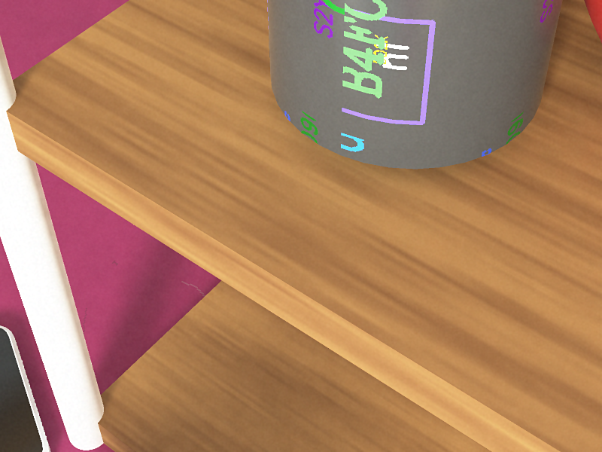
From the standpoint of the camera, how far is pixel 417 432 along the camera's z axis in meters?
0.405

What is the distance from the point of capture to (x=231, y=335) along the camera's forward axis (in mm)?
436

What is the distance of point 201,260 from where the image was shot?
0.268 meters

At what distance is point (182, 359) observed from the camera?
42.9 centimetres

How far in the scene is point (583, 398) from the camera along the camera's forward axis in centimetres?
22.6

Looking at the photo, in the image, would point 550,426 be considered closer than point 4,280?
Yes

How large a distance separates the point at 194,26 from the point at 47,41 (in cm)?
30.3

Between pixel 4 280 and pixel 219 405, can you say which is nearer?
pixel 219 405

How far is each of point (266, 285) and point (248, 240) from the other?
0.012 metres

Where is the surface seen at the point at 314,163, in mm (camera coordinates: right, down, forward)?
(4, -16, 273)

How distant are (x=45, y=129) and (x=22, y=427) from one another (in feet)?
0.575

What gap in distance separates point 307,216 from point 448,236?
0.035 meters

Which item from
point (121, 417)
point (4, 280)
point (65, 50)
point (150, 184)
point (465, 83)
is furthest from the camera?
point (4, 280)

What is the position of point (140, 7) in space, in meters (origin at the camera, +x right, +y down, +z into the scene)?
(-0.048, -0.066, 0.318)

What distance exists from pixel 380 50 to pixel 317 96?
1.03 inches

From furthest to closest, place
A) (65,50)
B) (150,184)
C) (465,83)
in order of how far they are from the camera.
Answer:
(65,50) > (150,184) > (465,83)

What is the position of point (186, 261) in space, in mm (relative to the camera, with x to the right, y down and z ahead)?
(-53, 16, 483)

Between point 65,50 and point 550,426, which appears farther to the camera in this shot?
point 65,50

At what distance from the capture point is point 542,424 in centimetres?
22.1

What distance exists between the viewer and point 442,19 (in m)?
0.229

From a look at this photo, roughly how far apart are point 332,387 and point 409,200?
0.560ft

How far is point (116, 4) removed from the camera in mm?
612

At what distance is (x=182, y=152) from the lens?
27.6 cm
